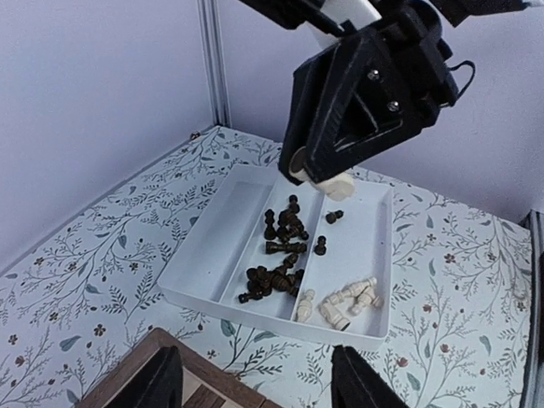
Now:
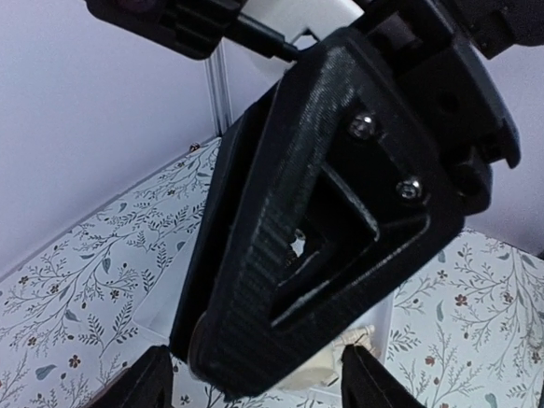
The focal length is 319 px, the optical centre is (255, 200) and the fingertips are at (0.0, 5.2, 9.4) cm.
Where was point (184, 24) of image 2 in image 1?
[287, 11]
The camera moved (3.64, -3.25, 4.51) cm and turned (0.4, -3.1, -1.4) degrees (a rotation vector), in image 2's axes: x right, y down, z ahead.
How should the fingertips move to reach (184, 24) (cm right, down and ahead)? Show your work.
Same point in image 1: (287, 11)
Lens distortion: too large to triangulate
Depth by eye ≈ 8.7 cm
Right of the camera ≈ -2.2 cm
Down from the camera ≈ -5.5 cm
Offset = (right, down, depth) - fingertips = (-2.2, -5.5, 8.7) - (0.0, 5.2, 9.4) = (-2.2, -10.7, -0.7) cm
Between the fingers? no
